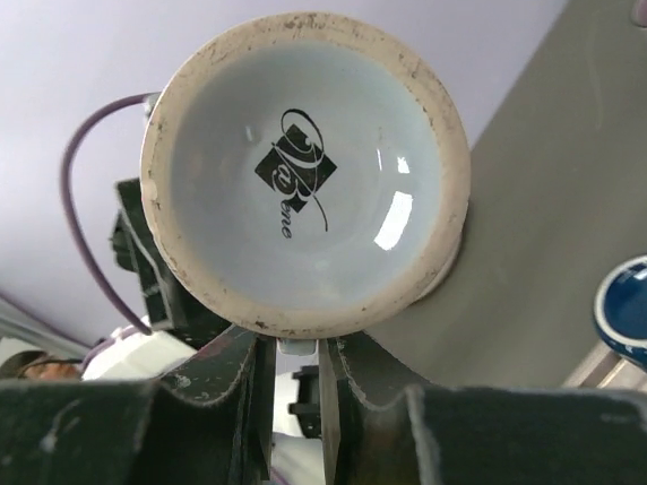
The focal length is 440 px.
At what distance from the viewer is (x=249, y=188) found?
9.3 cm

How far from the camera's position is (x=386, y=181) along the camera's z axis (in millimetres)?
92

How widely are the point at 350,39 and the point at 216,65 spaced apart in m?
0.025

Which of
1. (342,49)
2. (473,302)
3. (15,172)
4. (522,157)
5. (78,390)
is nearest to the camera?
(78,390)

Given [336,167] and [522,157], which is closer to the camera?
[336,167]

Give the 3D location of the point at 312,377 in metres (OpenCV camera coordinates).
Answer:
(-0.013, 0.166, 0.548)

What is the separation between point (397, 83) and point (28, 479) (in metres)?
0.079

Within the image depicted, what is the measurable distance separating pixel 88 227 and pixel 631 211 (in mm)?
761

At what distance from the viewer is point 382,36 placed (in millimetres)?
81

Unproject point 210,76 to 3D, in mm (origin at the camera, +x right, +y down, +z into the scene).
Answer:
(-21, -31, 82)

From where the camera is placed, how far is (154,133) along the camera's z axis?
8.4cm

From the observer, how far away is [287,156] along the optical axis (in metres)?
0.091

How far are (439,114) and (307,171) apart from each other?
0.028m

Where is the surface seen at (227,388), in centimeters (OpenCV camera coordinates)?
(-1.5, 2.3, 6.9)

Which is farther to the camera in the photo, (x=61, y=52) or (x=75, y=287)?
(x=75, y=287)

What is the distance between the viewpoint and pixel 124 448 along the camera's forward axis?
0.101 feet

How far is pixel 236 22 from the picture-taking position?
68.6cm

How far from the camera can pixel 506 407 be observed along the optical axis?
0.034 metres

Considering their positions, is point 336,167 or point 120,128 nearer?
point 336,167

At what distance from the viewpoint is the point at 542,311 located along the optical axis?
489 mm

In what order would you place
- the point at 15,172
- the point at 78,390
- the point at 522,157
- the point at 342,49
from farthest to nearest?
the point at 15,172
the point at 522,157
the point at 342,49
the point at 78,390

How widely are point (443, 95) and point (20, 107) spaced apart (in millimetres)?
774

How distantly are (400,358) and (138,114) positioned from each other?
55.8 cm
